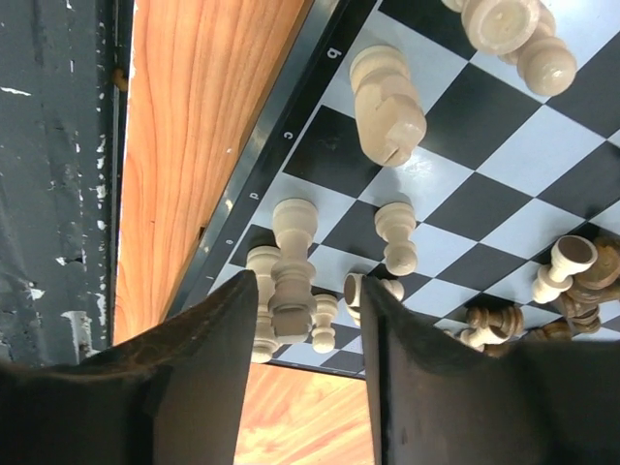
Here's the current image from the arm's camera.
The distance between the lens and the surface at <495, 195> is 16.0 cm.
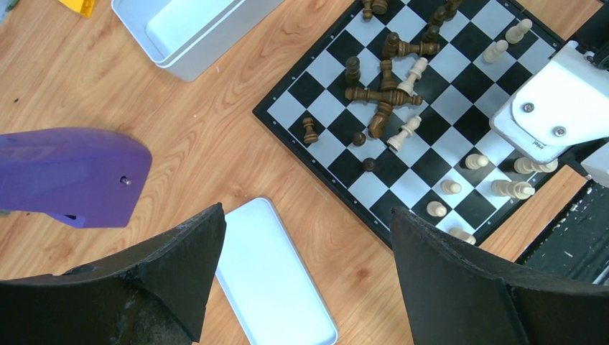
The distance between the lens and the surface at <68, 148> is 30.2 cm.
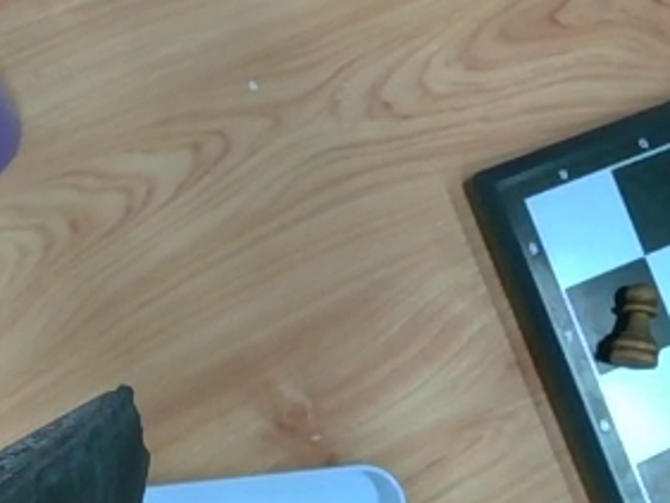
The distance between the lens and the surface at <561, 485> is 34.6 cm.
